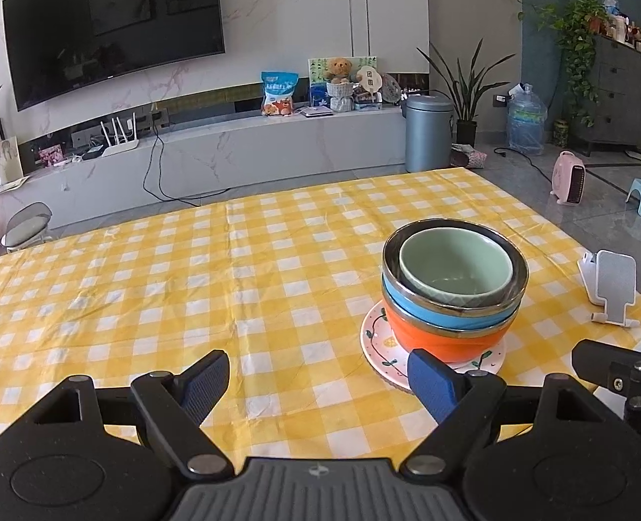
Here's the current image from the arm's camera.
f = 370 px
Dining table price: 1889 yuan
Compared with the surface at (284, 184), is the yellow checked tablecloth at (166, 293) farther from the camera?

nope

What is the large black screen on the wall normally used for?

Watching shows and videos

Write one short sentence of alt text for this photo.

A robot gripper faces a stack of colourful bowls on a checked tablecloth in a living room.

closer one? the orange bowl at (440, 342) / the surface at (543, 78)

The orange bowl at (440, 342) is closer to the camera.

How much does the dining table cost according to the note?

The dining table costs 1889 yuan.

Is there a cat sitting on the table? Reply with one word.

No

